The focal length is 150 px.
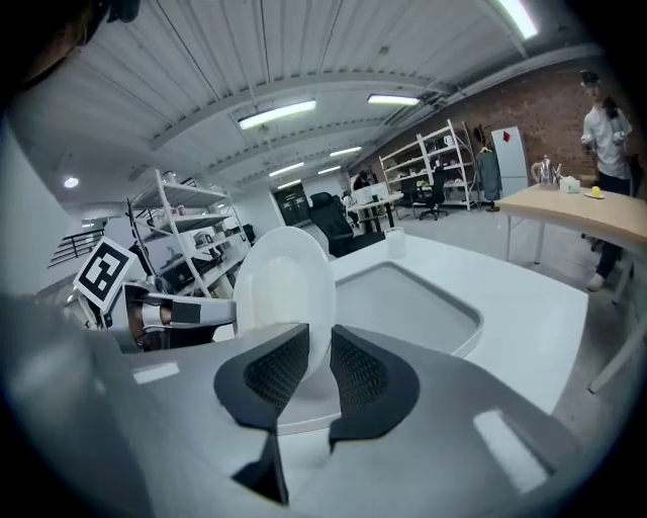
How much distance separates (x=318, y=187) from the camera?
5.151m

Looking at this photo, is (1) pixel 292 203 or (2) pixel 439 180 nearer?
(2) pixel 439 180

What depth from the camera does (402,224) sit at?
3.043 metres

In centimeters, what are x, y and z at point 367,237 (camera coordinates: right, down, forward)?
(48.0, -19.0, 158.7)

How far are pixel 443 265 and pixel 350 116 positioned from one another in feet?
13.670

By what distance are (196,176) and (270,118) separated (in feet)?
7.511

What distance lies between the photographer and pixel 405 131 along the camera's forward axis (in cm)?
336.6

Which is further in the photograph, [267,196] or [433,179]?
[267,196]

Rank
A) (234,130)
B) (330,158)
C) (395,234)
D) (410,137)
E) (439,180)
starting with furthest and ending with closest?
1. (330,158)
2. (410,137)
3. (439,180)
4. (234,130)
5. (395,234)

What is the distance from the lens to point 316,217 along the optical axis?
1.599 m

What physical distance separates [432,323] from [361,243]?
1347mm

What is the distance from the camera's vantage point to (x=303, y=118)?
2468 millimetres

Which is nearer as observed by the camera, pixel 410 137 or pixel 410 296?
pixel 410 296

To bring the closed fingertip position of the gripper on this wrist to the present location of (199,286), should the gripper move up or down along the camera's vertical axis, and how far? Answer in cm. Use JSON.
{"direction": "down", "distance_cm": 27.3}

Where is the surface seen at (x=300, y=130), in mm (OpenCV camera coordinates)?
(-498, -2859, 2898)

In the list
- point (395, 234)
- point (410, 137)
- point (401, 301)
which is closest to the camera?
point (401, 301)

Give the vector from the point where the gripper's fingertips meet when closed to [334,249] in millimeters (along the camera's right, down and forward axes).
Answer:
(126, -111, 1460)

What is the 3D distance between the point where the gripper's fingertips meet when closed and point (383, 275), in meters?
0.240

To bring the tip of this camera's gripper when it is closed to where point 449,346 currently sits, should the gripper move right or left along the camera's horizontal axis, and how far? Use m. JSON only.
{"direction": "right", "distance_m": 0.144}

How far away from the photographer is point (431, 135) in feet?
7.812

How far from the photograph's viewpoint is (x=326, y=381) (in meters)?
0.143

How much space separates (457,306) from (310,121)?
3.890m

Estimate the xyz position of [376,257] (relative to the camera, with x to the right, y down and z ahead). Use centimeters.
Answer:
(15.5, 0.7, 42.2)

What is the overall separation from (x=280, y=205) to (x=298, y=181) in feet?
3.490

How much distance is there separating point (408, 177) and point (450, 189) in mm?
1147

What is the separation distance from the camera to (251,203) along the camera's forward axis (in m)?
5.025

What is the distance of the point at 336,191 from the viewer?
17.301ft
